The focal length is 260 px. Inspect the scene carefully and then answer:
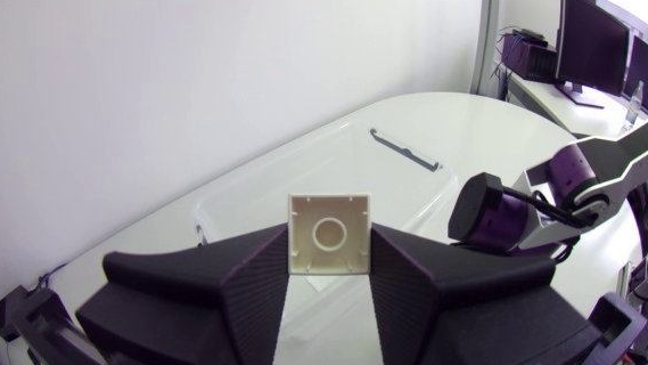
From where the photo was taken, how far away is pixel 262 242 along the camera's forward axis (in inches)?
2.89

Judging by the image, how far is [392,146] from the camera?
14.15 inches

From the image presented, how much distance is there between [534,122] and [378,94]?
0.58 meters

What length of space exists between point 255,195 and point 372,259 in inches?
10.05

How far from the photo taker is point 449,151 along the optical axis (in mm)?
593

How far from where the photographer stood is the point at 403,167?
35.9cm

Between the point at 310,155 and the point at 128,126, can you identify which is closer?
the point at 310,155

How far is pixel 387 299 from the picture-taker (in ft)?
0.24

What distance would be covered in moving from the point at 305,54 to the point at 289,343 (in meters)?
0.60

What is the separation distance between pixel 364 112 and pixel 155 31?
614 mm

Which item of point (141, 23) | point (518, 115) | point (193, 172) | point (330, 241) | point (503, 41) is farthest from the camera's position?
point (503, 41)

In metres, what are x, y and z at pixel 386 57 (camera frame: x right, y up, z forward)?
(0.206, 0.406, 0.757)

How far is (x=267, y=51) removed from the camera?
514 millimetres

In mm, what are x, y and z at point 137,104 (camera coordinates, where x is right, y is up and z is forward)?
(-367, 143, 392)

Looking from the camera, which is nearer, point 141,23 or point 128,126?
point 141,23

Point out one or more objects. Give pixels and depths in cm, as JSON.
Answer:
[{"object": "cream brick", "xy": [330, 235], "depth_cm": 10.0}]

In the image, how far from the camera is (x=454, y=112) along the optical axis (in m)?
0.73

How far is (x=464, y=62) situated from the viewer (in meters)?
1.11
